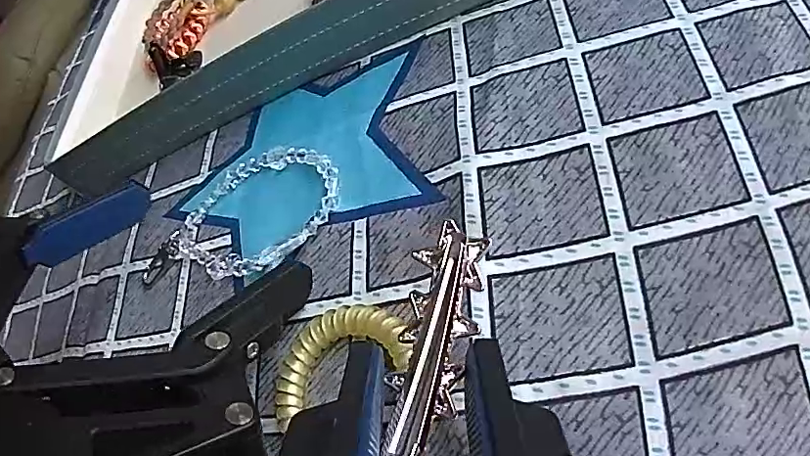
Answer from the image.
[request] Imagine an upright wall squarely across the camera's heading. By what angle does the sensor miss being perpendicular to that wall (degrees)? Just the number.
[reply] 41
